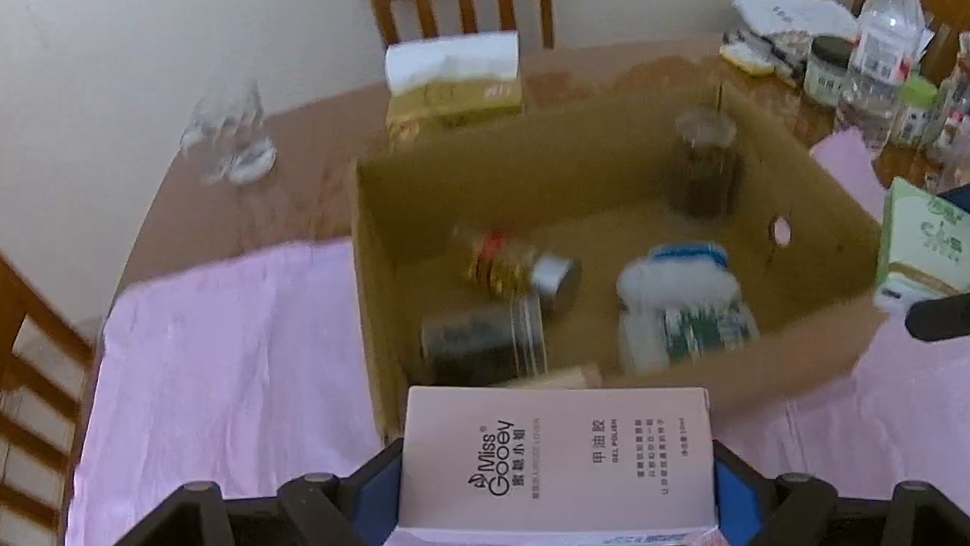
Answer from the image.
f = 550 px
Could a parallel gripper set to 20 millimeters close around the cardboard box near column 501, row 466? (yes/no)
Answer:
no
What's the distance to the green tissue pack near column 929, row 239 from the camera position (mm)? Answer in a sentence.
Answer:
The depth of the green tissue pack near column 929, row 239 is 187 millimeters.
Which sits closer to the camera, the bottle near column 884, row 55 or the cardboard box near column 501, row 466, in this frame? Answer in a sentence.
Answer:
Of the bottle near column 884, row 55 and the cardboard box near column 501, row 466, the shallower in depth is the cardboard box.
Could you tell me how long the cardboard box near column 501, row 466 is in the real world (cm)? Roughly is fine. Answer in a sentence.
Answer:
Measured along its longest side, the cardboard box near column 501, row 466 is about 7 centimeters.
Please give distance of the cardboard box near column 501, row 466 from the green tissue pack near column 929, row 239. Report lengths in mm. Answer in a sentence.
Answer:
Taking depth into account, the cardboard box near column 501, row 466 and the green tissue pack near column 929, row 239 are 189 millimeters apart.
